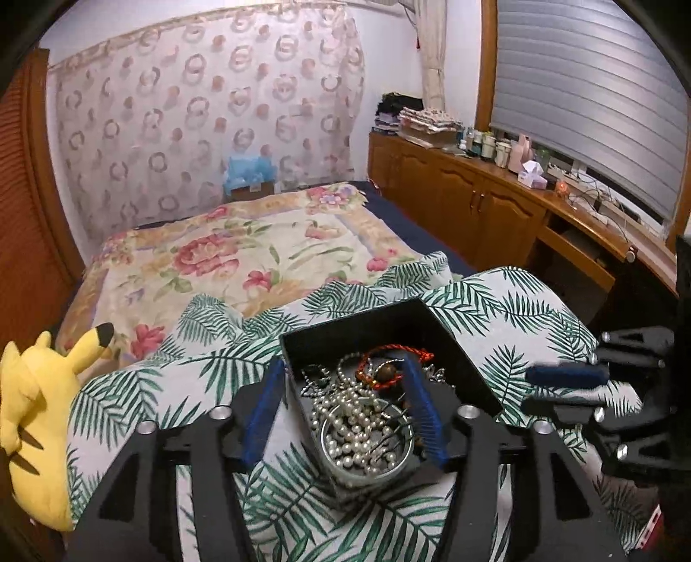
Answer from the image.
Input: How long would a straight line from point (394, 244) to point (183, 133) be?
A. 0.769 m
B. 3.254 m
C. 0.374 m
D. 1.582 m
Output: D
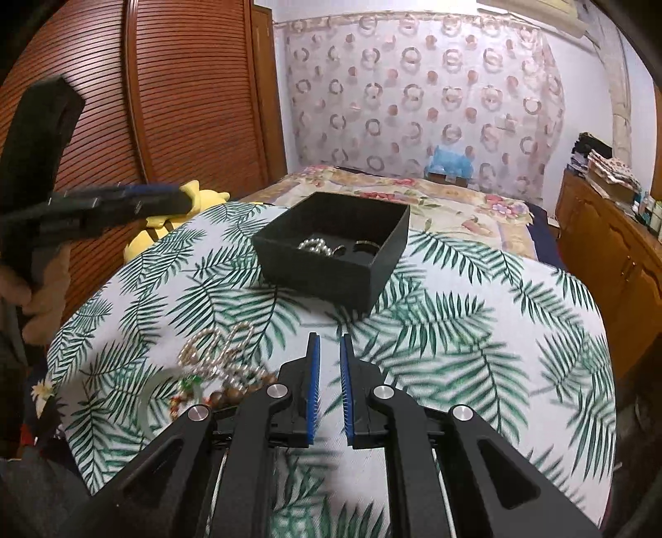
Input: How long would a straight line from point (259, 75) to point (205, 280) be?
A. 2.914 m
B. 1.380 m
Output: B
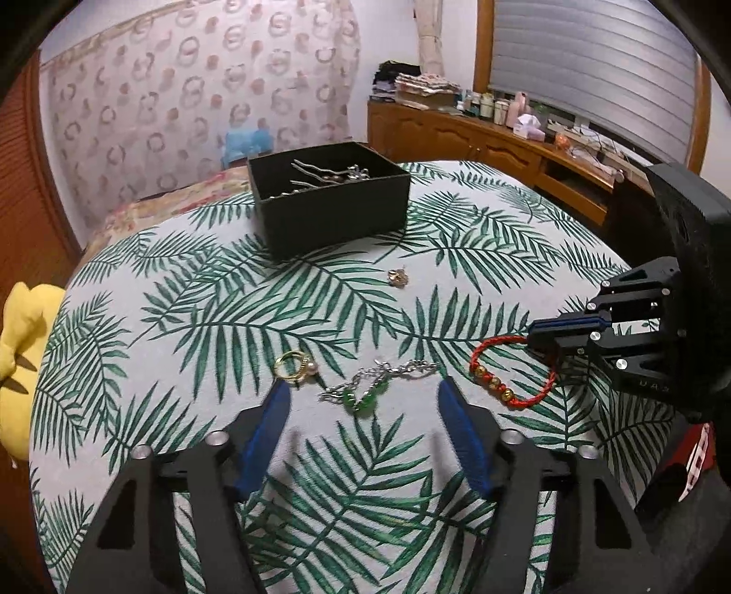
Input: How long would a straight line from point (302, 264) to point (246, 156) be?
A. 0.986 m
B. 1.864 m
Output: B
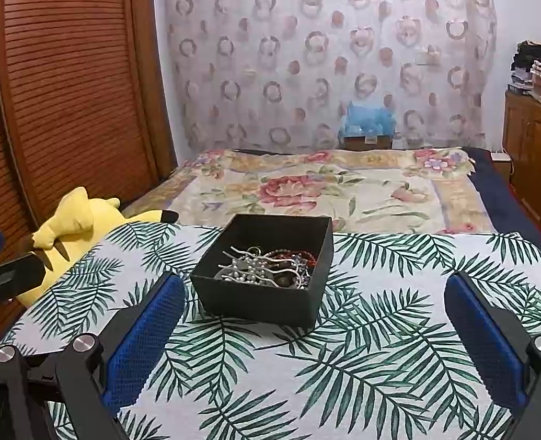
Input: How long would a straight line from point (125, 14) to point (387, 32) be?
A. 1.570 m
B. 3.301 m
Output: A
